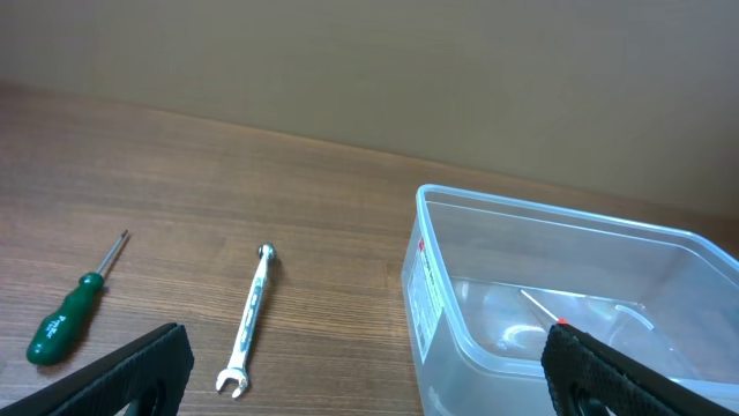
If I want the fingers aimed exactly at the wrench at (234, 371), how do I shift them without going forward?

Left: 8.9 cm and down: 13.3 cm

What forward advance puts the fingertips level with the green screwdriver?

Approx. 11.0 cm

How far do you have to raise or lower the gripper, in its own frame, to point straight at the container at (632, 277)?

Down: 16.8 cm

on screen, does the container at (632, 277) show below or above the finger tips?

Above

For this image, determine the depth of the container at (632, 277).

Approx. 39.6 cm

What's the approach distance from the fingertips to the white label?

Approx. 13.1 cm

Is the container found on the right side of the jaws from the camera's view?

Yes

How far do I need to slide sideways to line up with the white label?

Right: 4.0 cm

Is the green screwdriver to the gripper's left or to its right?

Left

